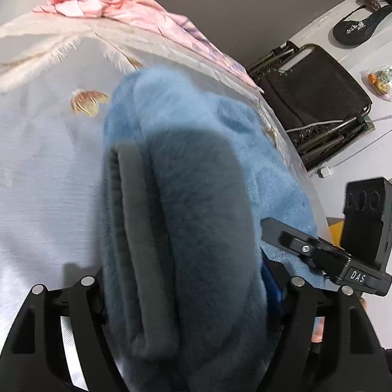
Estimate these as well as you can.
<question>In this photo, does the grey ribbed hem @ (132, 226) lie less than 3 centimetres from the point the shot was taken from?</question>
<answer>No</answer>
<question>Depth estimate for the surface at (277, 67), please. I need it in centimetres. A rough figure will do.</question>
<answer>Roughly 76 centimetres</answer>
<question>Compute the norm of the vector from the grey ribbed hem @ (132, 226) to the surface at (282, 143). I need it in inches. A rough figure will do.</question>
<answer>Roughly 21 inches</answer>
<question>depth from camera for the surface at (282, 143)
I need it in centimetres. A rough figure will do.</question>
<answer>Roughly 50 centimetres</answer>
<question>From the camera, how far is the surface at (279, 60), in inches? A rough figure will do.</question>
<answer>Roughly 29 inches</answer>
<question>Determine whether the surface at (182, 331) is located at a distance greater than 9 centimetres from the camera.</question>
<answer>No</answer>
